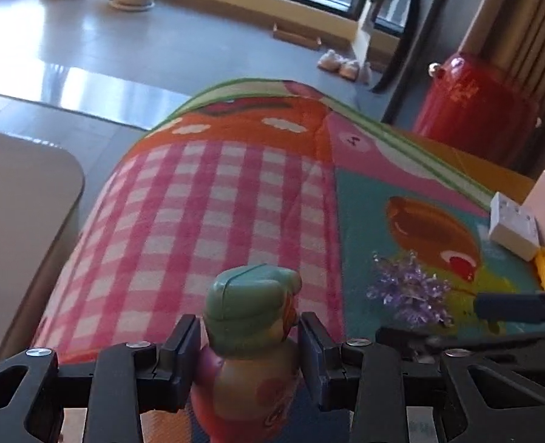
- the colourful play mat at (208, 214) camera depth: 29.0 centimeters
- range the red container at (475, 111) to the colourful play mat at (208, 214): 80.4 centimeters
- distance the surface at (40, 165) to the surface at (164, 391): 44.9 centimeters
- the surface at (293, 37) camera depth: 245.9 centimeters
